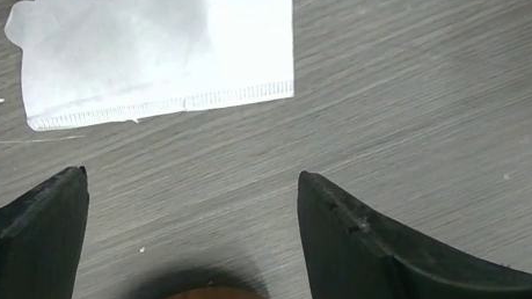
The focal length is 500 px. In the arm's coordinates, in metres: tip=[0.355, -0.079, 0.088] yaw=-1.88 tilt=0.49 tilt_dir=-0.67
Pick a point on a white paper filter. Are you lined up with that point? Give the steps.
White paper filter: pixel (150, 31)
Going straight down, the gripper lands at: (161, 93)
Gap right in the image ≈ -0.004 m
Gap up in the image ≈ 0.027 m
Image right, in the arm's axes = (cos(yaw), sin(yaw)) = (cos(-1.88), sin(-1.88)) = (-0.304, -0.953)
Image up, in the arm's axes = (-sin(yaw), cos(yaw)) = (0.953, -0.304)
Move = gap right × image right + gap up × image up = -0.004 × (-0.304, -0.953) + 0.027 × (0.953, -0.304) = (0.027, -0.004) m
New position = tip + move = (0.355, -0.079) + (0.027, -0.004) = (0.382, -0.083) m
Length of the move = √(0.027² + (-0.004)²) = 0.027 m
Lined up (within 0.02 m)? 0.027 ≥ 0.02, so no
